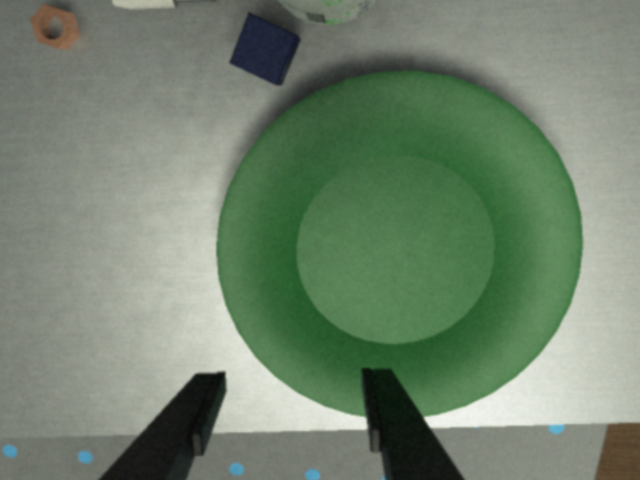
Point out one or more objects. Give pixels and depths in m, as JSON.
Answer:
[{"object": "block", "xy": [264, 49], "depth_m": 0.226}, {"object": "plate", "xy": [399, 242], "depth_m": 0.264}, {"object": "nut", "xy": [42, 27], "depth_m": 0.242}]

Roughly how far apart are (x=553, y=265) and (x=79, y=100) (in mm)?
232

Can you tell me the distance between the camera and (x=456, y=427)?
0.971 feet

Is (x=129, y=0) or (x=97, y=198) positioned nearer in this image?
(x=129, y=0)

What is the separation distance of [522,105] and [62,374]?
268mm

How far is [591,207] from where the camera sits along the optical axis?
26.0cm

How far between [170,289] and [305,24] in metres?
0.143

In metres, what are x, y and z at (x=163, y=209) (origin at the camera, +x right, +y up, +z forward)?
(-0.076, 0.015, 0.268)

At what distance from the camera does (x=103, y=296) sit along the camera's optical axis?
28.2 cm

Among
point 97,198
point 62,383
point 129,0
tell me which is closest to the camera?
point 129,0

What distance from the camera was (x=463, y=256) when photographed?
0.867ft

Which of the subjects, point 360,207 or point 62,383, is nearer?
point 360,207

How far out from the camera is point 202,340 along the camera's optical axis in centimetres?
28.6

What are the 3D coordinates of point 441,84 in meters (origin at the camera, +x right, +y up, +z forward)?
(0.051, 0.065, 0.233)

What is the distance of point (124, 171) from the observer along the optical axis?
0.866ft

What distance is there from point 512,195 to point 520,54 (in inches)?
2.44

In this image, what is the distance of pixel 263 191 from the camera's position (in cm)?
25.1

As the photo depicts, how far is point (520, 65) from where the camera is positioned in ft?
0.800
